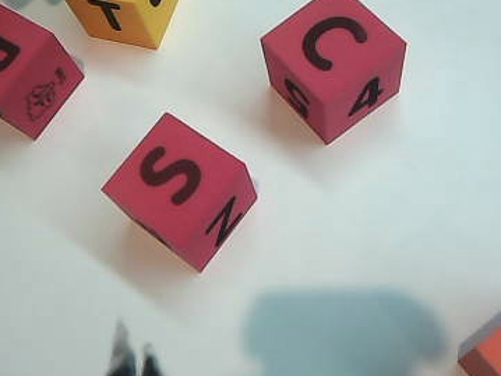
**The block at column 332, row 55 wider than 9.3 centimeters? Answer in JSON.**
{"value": false}

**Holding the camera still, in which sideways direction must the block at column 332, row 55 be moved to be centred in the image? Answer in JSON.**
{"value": "left"}

